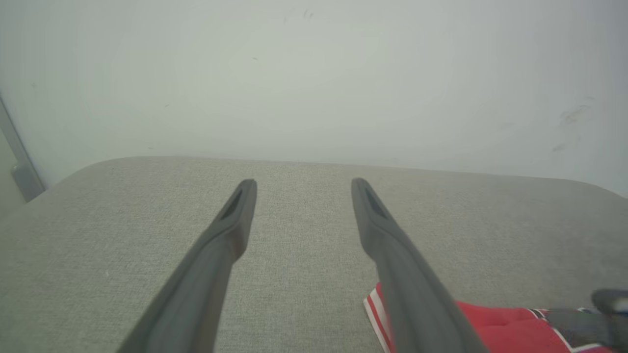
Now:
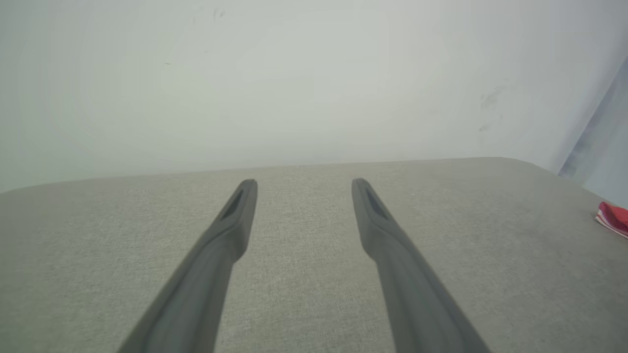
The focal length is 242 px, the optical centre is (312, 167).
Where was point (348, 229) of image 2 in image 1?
[427, 232]
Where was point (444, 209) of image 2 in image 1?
[523, 226]
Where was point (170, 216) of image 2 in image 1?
[261, 197]
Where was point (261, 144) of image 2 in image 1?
[327, 141]
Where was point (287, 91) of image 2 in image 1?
[360, 93]
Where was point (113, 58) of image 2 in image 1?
[210, 51]
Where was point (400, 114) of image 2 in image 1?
[470, 124]
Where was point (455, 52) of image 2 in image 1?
[539, 65]
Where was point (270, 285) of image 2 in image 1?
[361, 272]
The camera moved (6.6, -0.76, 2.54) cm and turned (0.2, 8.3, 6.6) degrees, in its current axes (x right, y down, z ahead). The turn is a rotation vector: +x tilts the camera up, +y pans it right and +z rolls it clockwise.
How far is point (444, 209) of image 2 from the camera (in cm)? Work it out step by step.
Match in image 1: (523, 226)
Lens distortion: too large to triangulate
Depth by eye ≈ 34.4 cm
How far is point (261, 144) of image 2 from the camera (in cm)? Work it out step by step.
Match in image 1: (327, 141)
Lens distortion: small
With the camera's turn undone = (327, 141) rotated by (-0.2, -8.3, -6.6) degrees = (289, 142)
Disparity in x = 289 − 261 = 28 px
Pixels from centre = 289 − 312 = -23 px
Depth = (focal length × move right − pixels from centre × move ahead) / disparity = (242 × 6.6 − (-23) × 2.54) / 28 = (1597.2 − (-58.42)) / 28 = 1655.62 / 28 = 59.1 cm
